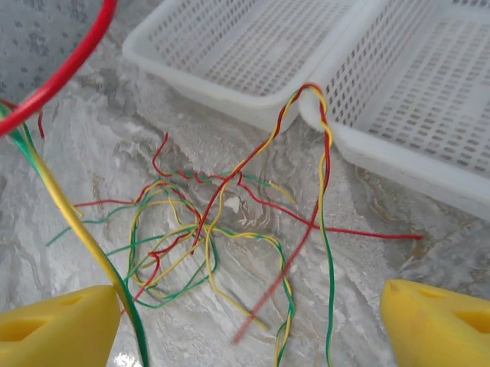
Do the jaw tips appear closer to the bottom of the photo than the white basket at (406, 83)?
Yes.

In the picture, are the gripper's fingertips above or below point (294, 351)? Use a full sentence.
In the picture, the gripper's fingertips are above point (294, 351).

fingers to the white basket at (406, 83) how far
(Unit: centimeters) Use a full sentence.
The distance from the fingertips to the white basket at (406, 83) is 37.6 centimeters.

